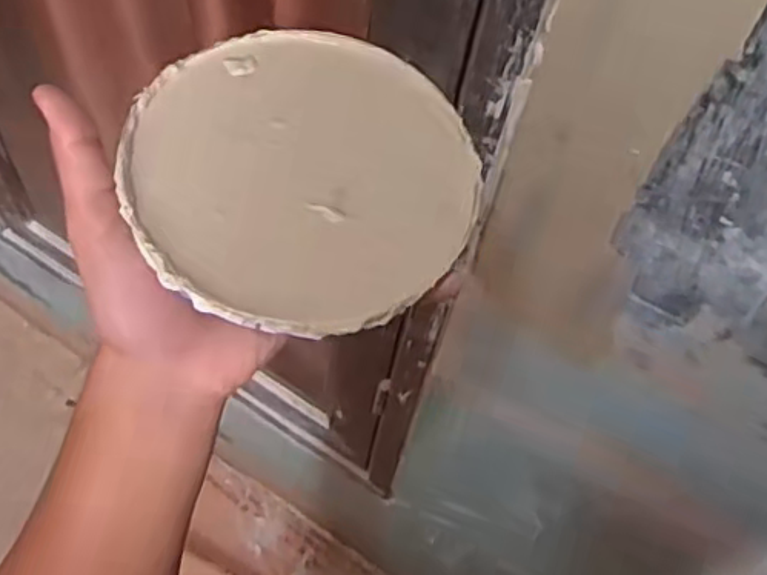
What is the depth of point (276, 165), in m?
0.358
